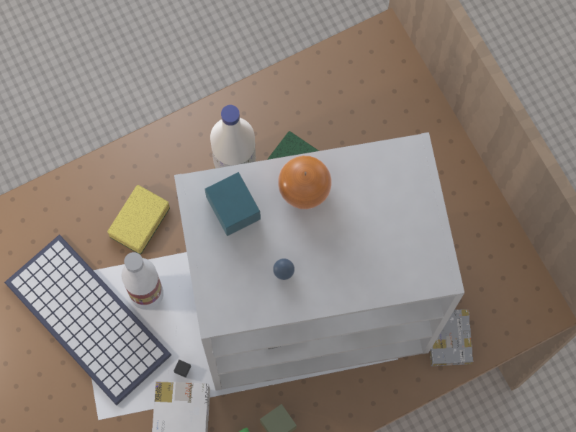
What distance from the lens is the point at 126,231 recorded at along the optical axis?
237.0cm

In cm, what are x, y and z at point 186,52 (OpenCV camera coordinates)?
(-25.3, -40.5, 329.6)

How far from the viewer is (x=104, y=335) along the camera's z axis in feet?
7.671

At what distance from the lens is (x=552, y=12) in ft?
10.941

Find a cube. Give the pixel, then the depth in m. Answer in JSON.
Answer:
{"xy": [278, 420], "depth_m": 2.268}

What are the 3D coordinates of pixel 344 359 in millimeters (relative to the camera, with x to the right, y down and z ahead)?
(99, 253, 2332)

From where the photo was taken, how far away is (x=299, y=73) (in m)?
2.496

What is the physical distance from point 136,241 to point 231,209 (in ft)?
1.706

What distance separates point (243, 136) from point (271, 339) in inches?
14.94

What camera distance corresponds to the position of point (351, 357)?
91.85 inches

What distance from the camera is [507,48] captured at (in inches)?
130.16

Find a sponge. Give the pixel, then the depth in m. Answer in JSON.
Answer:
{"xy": [139, 219], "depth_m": 2.376}

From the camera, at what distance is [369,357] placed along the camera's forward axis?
2333 millimetres

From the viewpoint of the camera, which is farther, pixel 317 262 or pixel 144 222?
pixel 144 222

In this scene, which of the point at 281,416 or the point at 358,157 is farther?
the point at 281,416

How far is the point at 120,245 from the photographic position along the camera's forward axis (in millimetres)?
2399

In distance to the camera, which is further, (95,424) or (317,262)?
(95,424)

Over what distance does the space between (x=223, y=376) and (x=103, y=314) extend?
9.45 inches

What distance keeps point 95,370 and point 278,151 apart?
51.1 cm
